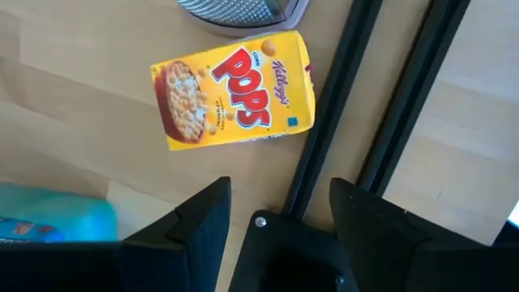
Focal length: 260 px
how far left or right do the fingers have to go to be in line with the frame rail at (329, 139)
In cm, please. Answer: right 5.0 centimeters
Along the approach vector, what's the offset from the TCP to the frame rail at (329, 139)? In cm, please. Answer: around 11.4 centimeters
